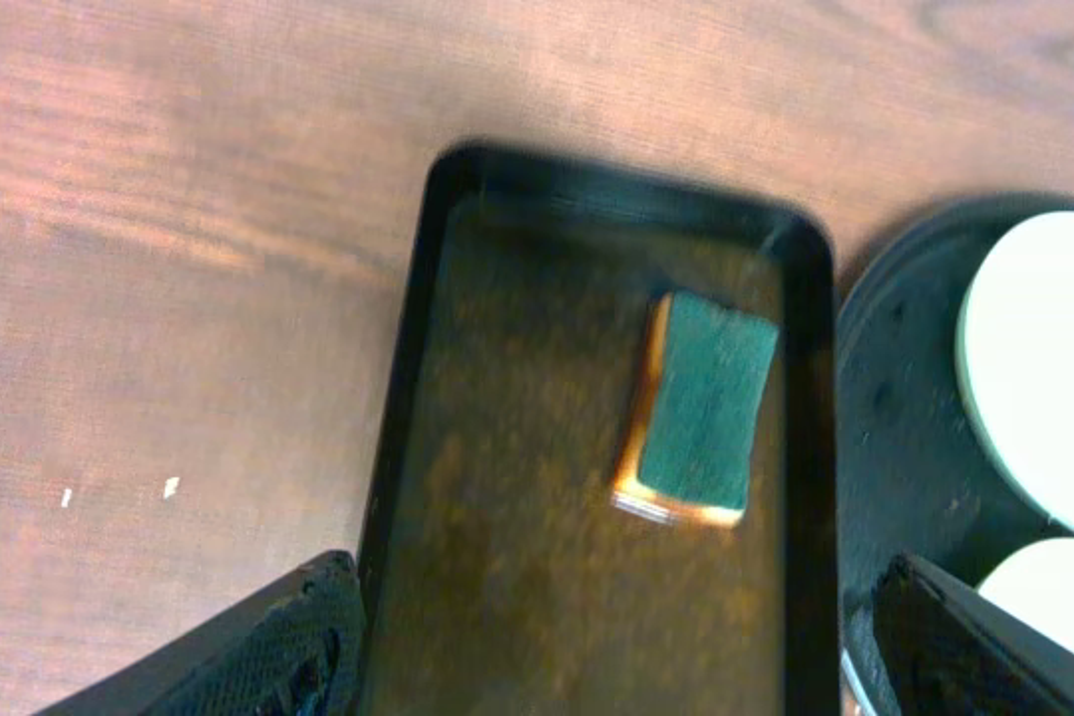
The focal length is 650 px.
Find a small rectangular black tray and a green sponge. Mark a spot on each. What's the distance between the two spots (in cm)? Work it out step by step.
Small rectangular black tray: pixel (559, 607), depth ≈ 26.5 cm
Green sponge: pixel (683, 478), depth ≈ 26.6 cm
Gap across the image ≈ 7.4 cm
Depth gap = 26.6 - 26.5 = 0.1 cm
Total distance = sqrt(gap across the image^2 + depth gap^2) = sqrt(7.4^2 + 0.1^2) = 7.4 cm
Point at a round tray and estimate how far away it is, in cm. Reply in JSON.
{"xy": [925, 500], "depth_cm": 32.2}
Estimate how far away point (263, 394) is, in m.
0.26
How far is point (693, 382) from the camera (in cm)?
27.7
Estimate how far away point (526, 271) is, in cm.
30.2
